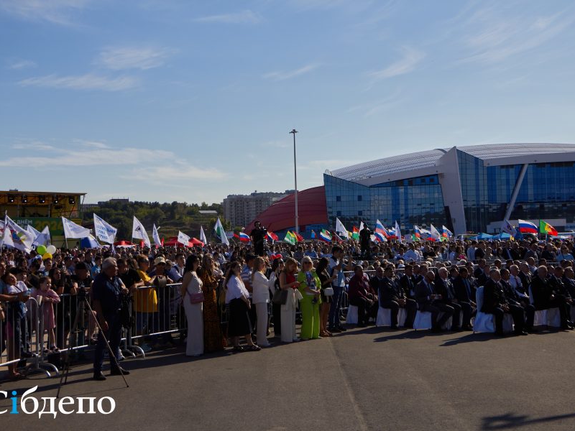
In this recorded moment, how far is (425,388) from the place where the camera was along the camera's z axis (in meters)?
7.41

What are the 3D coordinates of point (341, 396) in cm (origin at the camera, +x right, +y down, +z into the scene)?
(65, 218, 710)

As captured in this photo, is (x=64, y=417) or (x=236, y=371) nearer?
(x=64, y=417)

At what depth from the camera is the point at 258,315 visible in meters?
11.1

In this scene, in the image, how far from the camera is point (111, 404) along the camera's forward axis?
23.3 feet

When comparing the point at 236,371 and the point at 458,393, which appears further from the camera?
the point at 236,371

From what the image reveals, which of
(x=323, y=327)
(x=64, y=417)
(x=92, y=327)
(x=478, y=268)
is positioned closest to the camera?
(x=64, y=417)

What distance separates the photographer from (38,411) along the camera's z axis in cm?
697

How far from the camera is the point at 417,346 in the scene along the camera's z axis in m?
10.7

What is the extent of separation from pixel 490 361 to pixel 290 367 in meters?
3.12

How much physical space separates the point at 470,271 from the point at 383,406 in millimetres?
8472

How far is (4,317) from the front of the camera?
871 cm

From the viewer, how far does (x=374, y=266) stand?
612 inches

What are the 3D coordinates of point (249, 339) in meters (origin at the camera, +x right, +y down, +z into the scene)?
(-0.69, 2.24, 10.70)

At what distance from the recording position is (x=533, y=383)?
757 centimetres

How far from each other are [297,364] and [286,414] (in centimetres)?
285

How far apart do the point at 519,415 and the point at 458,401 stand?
0.75 meters

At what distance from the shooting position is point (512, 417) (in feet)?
19.9

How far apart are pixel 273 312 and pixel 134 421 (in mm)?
6567

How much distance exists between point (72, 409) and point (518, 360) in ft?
21.4

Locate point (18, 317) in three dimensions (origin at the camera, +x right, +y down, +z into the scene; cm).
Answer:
(-401, 152, 890)

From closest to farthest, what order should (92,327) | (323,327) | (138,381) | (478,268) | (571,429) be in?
(571,429), (138,381), (92,327), (323,327), (478,268)

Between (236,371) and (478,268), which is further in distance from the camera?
(478,268)
